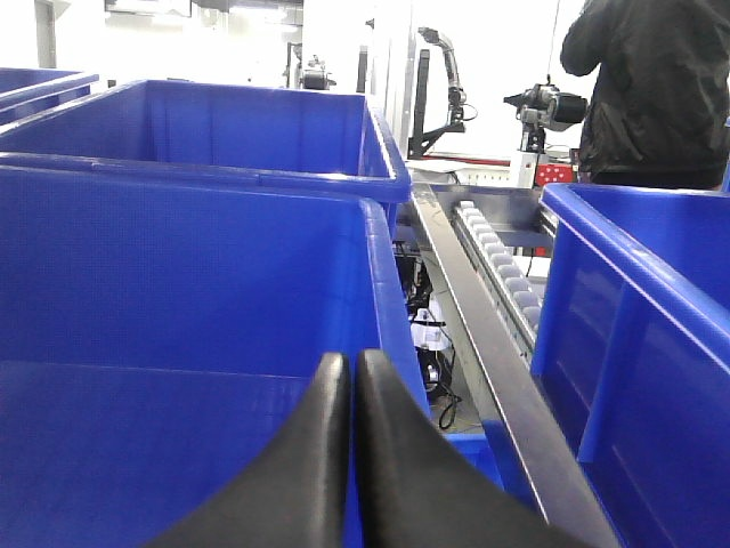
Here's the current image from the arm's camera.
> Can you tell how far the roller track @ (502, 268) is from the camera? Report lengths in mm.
734 millimeters
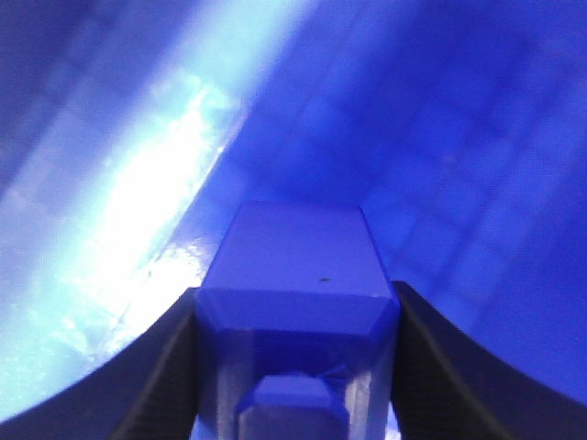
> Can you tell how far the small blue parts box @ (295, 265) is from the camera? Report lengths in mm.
113 millimeters
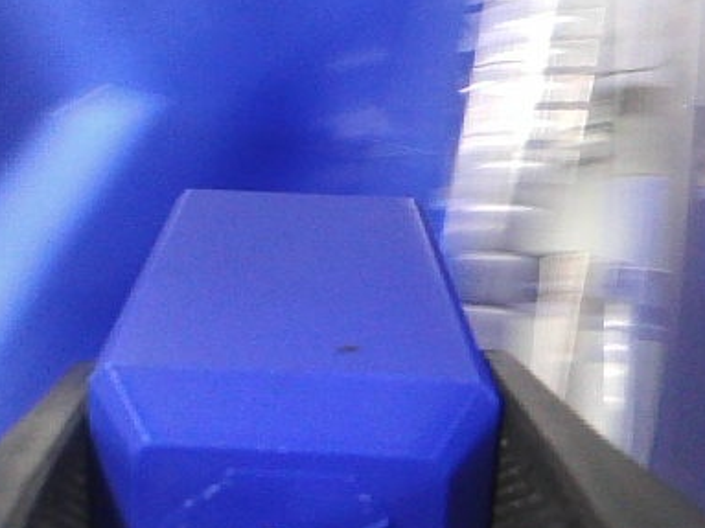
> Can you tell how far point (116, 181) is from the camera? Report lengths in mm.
497 millimeters
